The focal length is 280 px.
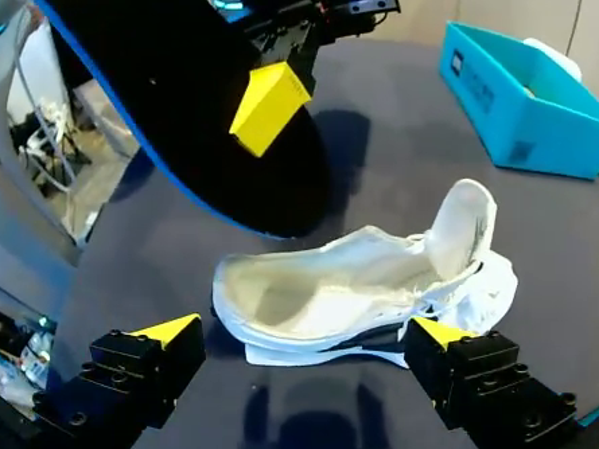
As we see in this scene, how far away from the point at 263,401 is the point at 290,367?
44 mm

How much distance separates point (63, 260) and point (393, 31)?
1.83 metres

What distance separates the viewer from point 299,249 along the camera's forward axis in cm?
32.4

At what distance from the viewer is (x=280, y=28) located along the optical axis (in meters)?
0.13

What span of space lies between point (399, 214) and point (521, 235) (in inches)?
7.33

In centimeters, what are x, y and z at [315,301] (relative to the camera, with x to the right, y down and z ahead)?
(1.5, 7.5, 26.7)

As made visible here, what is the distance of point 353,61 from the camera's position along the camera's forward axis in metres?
0.62

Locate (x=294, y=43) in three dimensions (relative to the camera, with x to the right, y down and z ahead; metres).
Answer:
(-0.003, -0.087, 0.117)

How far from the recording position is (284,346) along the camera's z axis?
0.639ft

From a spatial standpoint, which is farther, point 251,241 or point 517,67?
point 517,67

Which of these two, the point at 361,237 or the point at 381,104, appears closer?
the point at 361,237

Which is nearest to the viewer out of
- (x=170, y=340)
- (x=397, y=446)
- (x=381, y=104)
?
(x=170, y=340)

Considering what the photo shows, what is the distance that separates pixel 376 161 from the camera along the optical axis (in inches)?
15.63

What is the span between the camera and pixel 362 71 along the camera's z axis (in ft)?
1.90

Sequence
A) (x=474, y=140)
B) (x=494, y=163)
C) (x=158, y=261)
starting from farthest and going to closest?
(x=474, y=140) → (x=494, y=163) → (x=158, y=261)

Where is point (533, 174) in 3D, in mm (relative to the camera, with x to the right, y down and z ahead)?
(406, -85, 363)

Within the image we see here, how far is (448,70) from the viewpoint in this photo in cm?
51.2

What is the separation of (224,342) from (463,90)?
600 millimetres

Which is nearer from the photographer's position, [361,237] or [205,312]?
[361,237]

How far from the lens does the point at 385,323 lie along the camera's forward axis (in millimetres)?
178

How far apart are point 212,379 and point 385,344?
0.17 metres

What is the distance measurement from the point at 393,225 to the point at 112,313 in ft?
1.22

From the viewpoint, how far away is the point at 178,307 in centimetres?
29.2
